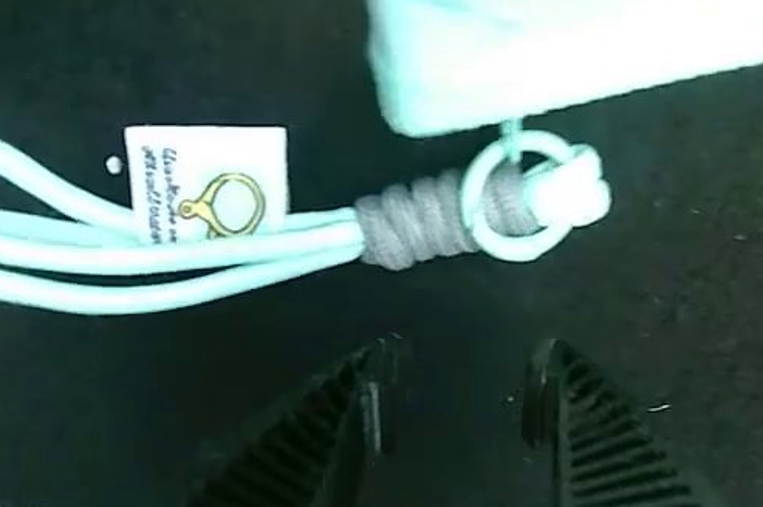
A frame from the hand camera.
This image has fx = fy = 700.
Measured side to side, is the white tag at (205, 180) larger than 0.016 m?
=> Yes.
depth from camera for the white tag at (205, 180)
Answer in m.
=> ~0.139 m.
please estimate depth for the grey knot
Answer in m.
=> ~0.137 m.
